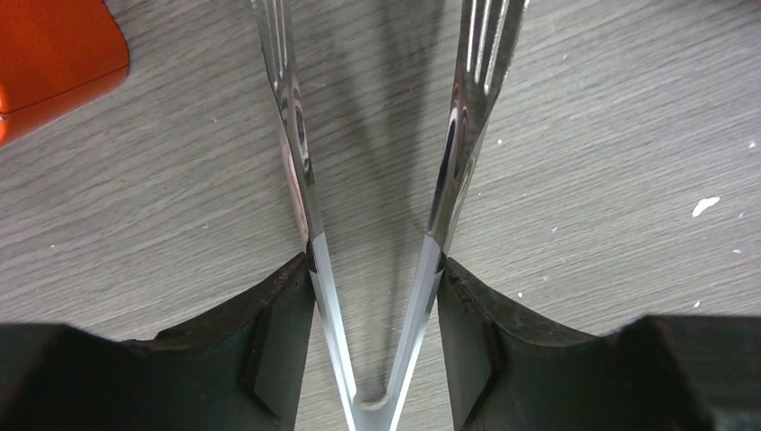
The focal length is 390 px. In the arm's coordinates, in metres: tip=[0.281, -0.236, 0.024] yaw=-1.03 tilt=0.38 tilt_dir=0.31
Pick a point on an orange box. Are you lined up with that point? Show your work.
Orange box: at (65, 54)
Going straight down, the gripper lands at: (371, 249)
Offset right in the image ~ -0.073 m
Offset up in the image ~ 0.077 m
Image right, in the arm's axes = (cos(yaw), sin(yaw)) = (cos(-1.03), sin(-1.03)) = (0.515, -0.857)
Image up, in the arm's axes = (-sin(yaw), cos(yaw)) = (0.857, 0.515)
Move = offset right * image right + offset up * image up = -0.073 * (0.515, -0.857) + 0.077 * (0.857, 0.515) = (0.028, 0.102) m
New position = tip + move = (0.281, -0.236) + (0.028, 0.102) = (0.309, -0.134) m
Length of the move = sqrt(0.028**2 + 0.102**2) = 0.106 m
Lined up (within 0.02 m)? 0.106 >= 0.02, so no
